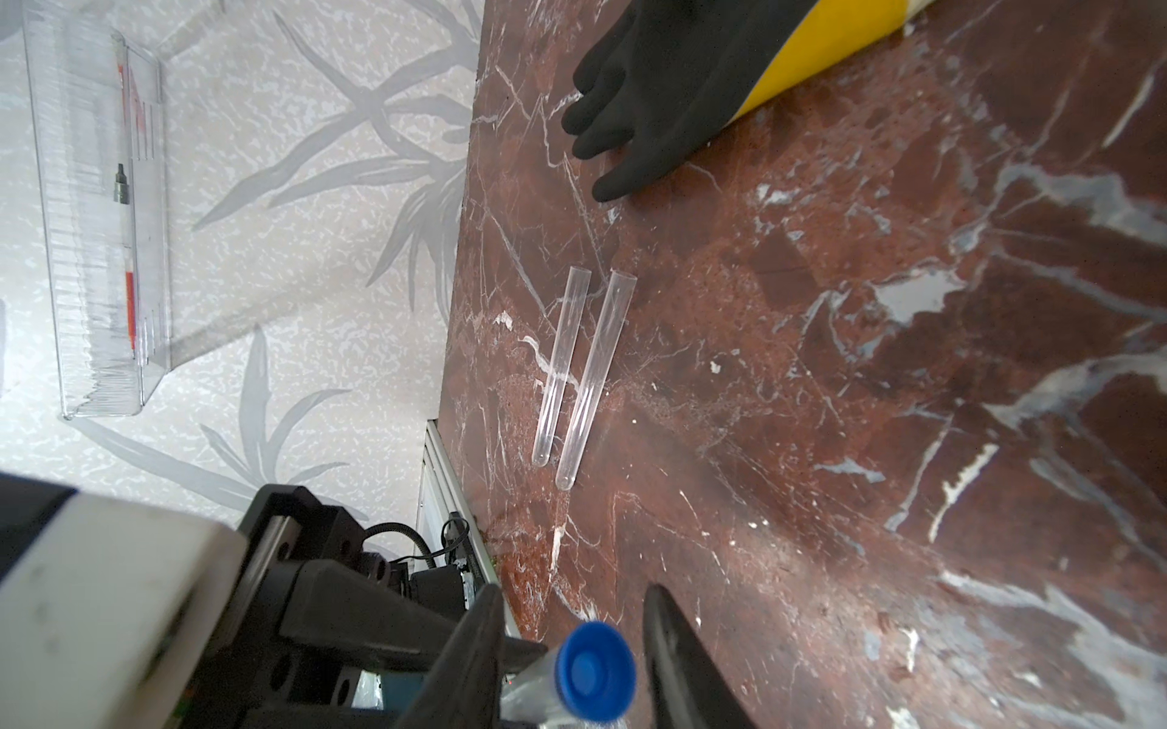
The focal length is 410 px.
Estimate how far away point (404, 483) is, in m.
0.742
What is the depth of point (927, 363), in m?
0.124
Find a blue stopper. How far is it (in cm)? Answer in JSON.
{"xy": [593, 661], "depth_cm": 8.3}
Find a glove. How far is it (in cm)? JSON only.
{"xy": [687, 62], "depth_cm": 18.6}
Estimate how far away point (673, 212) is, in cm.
21.7
